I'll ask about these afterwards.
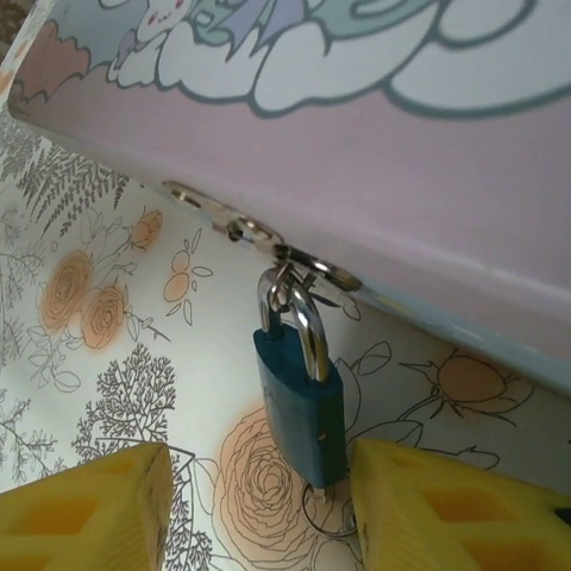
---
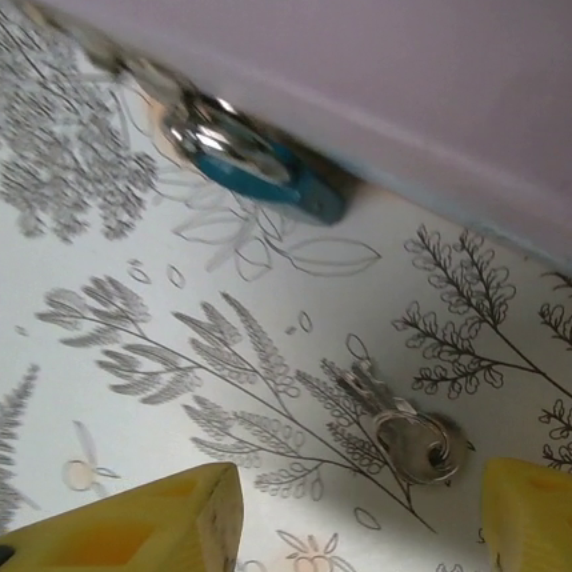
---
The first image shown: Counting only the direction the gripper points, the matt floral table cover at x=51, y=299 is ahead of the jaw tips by 5.2 inches.
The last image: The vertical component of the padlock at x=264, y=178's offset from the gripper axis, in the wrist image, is 2.1 inches up.
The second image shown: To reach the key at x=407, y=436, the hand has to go right.
